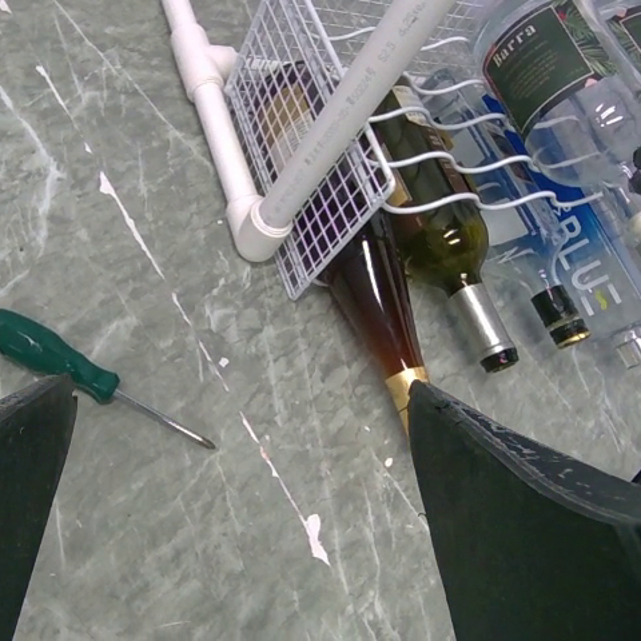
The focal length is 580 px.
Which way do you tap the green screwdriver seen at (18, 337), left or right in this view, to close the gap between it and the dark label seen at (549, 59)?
right
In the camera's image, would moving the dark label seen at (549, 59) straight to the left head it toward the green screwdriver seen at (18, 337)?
yes
